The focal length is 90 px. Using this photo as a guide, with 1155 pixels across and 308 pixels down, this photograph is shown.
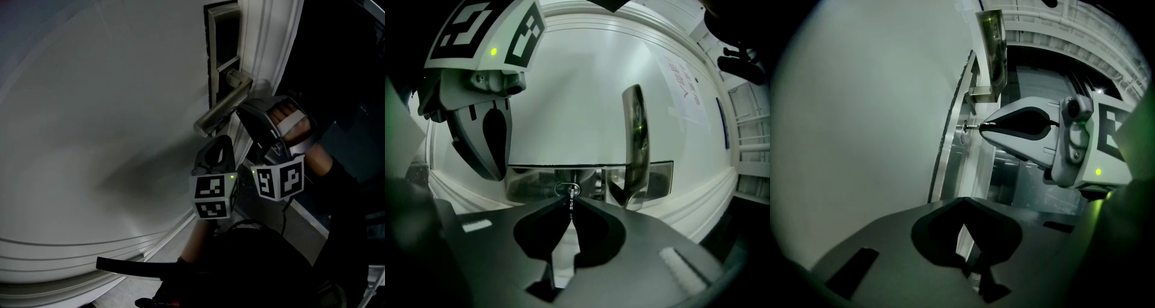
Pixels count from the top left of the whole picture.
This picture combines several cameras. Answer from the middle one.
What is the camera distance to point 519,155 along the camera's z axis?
0.148 meters

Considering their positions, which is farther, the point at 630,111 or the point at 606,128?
the point at 606,128

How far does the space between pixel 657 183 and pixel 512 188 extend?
0.265m

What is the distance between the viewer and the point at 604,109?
0.142m

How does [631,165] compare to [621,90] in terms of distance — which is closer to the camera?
[631,165]

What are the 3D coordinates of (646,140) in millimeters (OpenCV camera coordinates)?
(61, -11, 68)

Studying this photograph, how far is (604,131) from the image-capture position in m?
0.142

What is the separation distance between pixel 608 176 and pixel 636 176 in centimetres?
5.4

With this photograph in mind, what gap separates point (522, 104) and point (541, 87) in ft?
0.159

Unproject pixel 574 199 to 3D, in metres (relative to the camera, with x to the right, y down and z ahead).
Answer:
(-0.003, 0.055, 0.099)

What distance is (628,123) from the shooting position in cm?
8.3

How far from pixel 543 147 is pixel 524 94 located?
120 mm

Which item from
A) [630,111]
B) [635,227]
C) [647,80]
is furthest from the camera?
[647,80]

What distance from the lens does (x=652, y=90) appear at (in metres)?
0.137

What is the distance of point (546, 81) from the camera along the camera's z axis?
147 millimetres

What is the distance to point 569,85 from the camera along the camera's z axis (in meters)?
0.145

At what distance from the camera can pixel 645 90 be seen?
13.8 centimetres

